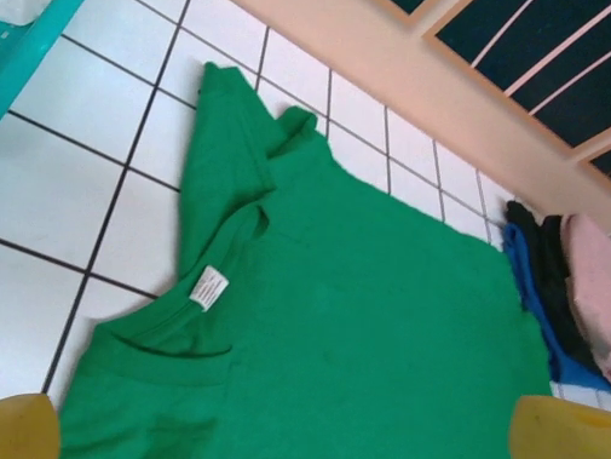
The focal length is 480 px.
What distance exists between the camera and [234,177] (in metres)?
0.442

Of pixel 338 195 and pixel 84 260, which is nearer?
pixel 84 260

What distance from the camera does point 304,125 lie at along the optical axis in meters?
0.516

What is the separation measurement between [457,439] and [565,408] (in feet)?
1.415

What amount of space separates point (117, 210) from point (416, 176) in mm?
421

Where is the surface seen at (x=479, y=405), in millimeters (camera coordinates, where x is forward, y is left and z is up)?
(512, -185, -187)

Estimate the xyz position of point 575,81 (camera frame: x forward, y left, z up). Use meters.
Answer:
(0.653, -0.354, 0.194)

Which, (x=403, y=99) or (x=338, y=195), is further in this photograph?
(x=403, y=99)

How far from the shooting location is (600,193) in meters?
0.823

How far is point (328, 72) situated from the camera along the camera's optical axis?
63.5 cm

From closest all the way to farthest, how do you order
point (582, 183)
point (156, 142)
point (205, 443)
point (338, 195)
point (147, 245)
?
point (205, 443)
point (147, 245)
point (156, 142)
point (338, 195)
point (582, 183)

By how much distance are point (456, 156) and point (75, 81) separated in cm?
56.3

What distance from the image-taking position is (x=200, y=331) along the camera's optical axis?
0.346 meters

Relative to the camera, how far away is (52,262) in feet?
1.010

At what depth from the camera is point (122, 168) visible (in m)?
0.374

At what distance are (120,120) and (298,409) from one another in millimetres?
277

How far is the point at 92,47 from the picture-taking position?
1.348 feet

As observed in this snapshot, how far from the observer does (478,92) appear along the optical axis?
672 millimetres

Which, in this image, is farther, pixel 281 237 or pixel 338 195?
pixel 338 195

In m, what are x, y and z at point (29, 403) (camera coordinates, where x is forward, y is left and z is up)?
(0.081, 0.049, -0.031)

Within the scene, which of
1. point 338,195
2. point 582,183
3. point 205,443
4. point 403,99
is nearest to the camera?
point 205,443

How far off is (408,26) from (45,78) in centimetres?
42.2

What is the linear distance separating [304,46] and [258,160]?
234 mm
